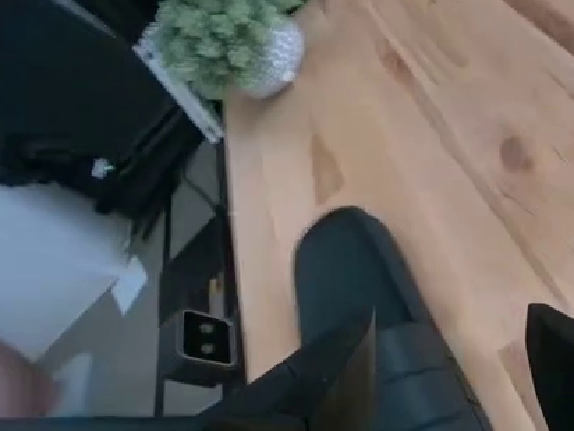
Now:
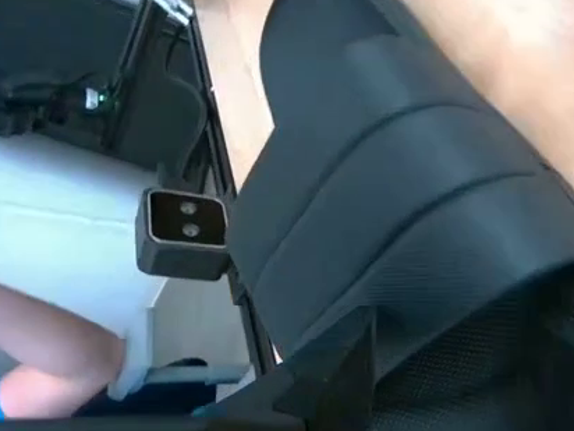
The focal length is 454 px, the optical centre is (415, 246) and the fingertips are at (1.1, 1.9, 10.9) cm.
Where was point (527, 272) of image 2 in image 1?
out of view
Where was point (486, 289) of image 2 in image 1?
out of view
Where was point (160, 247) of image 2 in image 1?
[184, 361]
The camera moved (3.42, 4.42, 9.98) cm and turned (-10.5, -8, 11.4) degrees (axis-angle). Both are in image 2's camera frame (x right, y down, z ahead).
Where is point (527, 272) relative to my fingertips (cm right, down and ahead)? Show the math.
Same point in image 1: out of view, so can't triangulate
Depth: about 9.1 cm
Right of the camera = (x - centre x) * depth / focal length = (527 - 415) * 9.1 / 454 = 2.2 cm
Down from the camera = (y - centre y) * depth / focal length = (272 - 246) * 9.1 / 454 = 0.5 cm
Offset = (right, down, depth) - fingertips = (2.2, 0.5, 9.1) - (1.1, 1.9, 10.9) = (1.1, -1.4, -1.8) cm
Between the fingers? no
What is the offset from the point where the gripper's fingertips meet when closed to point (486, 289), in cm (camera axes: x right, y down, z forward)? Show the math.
Same point in image 1: out of view, so can't triangulate
Depth: about 9.3 cm
Right of the camera = (x - centre x) * depth / focal length = (486 - 415) * 9.3 / 454 = 1.5 cm
Down from the camera = (y - centre y) * depth / focal length = (289 - 246) * 9.3 / 454 = 0.9 cm
Offset = (right, down, depth) - fingertips = (1.5, 0.9, 9.3) - (1.1, 1.9, 10.9) = (0.4, -1.0, -1.6) cm
Between the fingers? maybe
